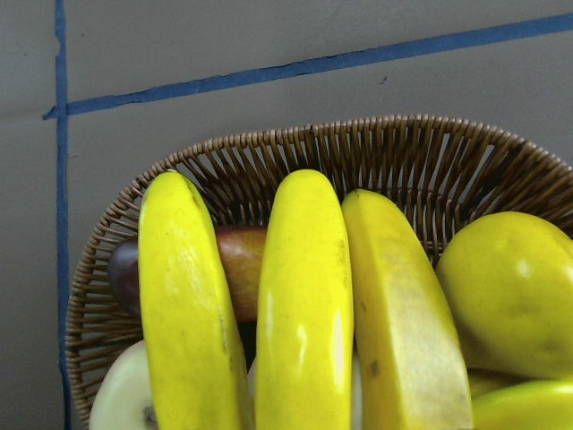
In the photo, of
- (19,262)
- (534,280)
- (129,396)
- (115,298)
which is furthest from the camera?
(19,262)

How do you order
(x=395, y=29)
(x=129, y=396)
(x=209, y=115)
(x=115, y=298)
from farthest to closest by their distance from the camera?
1. (x=209, y=115)
2. (x=395, y=29)
3. (x=115, y=298)
4. (x=129, y=396)

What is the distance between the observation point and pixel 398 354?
15.7 cm

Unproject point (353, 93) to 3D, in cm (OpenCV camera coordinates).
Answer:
(4.2, -7.8, 26.8)

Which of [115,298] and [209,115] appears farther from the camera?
[209,115]

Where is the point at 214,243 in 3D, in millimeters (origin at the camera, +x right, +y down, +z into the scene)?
(-34, 14, 192)

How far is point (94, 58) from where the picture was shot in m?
0.32

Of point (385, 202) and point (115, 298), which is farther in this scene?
point (115, 298)

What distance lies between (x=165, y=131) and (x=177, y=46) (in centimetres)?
6.3

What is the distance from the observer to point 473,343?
181 mm

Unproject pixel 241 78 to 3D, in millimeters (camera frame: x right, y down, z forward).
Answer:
(-32, -93, 286)

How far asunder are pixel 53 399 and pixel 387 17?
0.35 metres

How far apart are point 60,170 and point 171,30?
13.5 cm

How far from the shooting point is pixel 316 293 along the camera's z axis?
161mm

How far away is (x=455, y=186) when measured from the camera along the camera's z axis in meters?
0.23

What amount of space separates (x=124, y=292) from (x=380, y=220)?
14.6 centimetres

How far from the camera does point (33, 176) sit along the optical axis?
0.32m

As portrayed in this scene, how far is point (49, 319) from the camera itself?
1.007ft

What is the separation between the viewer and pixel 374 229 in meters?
0.19

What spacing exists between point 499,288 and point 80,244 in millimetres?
276

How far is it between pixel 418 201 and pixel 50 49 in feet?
0.99

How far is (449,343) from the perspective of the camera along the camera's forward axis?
0.533 feet

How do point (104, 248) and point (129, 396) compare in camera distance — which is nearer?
point (129, 396)
